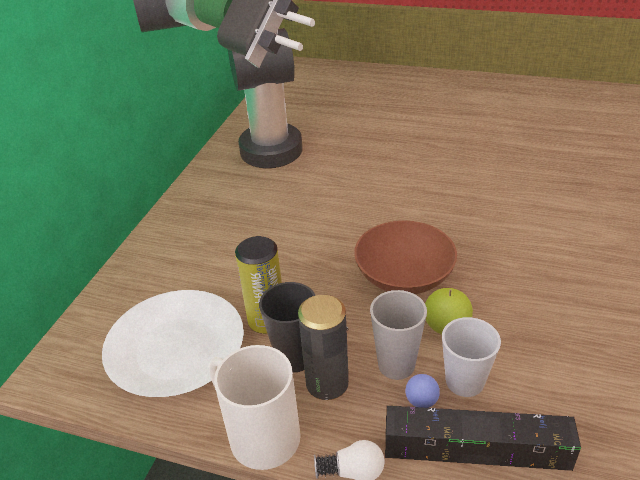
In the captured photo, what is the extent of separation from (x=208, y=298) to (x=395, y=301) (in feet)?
0.90

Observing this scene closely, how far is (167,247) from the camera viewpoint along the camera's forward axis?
1016 mm

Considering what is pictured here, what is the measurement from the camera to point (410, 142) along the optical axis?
4.001 ft

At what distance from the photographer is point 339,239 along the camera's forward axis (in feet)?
3.31

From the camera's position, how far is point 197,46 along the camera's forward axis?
4.608ft

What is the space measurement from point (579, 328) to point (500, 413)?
0.717 feet

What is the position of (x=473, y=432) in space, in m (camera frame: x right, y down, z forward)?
(0.163, 0.204, 0.678)

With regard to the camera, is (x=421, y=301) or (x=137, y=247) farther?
(x=137, y=247)

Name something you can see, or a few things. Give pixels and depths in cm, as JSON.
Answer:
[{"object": "plate", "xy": [170, 342], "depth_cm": 85.5}, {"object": "cup", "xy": [397, 342], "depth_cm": 73.7}]

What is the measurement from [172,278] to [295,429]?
354mm

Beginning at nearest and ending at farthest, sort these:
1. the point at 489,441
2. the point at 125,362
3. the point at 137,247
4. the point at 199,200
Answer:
the point at 489,441, the point at 125,362, the point at 137,247, the point at 199,200

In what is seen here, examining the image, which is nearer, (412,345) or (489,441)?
(489,441)

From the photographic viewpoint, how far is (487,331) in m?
0.75

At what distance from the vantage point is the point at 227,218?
3.499ft

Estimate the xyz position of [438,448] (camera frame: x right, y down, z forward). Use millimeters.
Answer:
(128, 225, 687)

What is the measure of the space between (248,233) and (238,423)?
0.43 m

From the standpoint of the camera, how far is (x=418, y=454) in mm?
699

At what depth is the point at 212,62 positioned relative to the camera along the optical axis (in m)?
1.48
